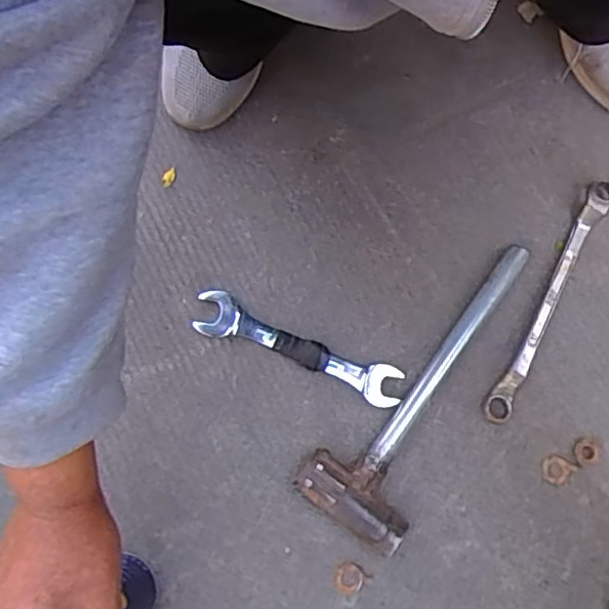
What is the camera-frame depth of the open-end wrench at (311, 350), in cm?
56.4
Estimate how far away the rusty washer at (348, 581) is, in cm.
51.9
